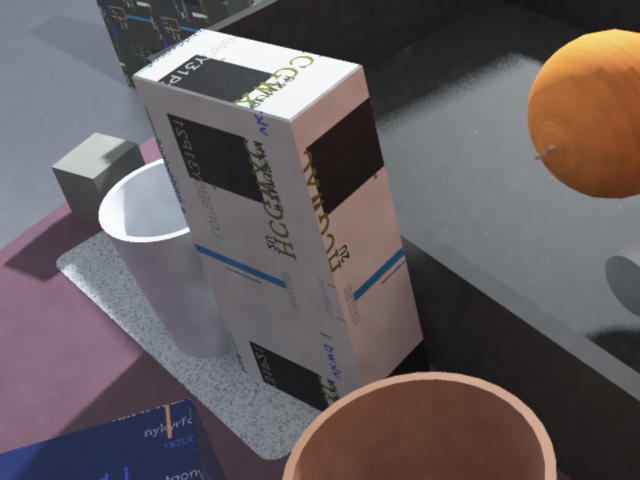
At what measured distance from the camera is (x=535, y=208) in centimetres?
54.2

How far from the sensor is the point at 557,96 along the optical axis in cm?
43.0

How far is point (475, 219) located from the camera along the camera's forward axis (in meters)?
0.545

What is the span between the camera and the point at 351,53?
26.91 inches

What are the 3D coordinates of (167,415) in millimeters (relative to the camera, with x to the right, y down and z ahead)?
(-56, 64, 384)

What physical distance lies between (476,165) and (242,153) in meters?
0.232

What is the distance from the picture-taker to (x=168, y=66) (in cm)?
40.1

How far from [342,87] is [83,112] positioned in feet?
5.959

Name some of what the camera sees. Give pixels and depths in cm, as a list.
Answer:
- cube [95, 172]: 60.0 cm

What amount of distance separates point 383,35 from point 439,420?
41.1 cm

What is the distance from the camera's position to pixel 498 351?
40.8 cm

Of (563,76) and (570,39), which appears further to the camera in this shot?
(570,39)

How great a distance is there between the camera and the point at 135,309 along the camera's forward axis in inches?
21.82

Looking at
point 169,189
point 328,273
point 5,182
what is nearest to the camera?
point 328,273

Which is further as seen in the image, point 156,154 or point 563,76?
point 156,154

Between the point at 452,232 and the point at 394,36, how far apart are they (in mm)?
204

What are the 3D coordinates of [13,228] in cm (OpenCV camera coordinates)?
(-53.0, -2.0, 182.3)

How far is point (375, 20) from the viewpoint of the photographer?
683mm
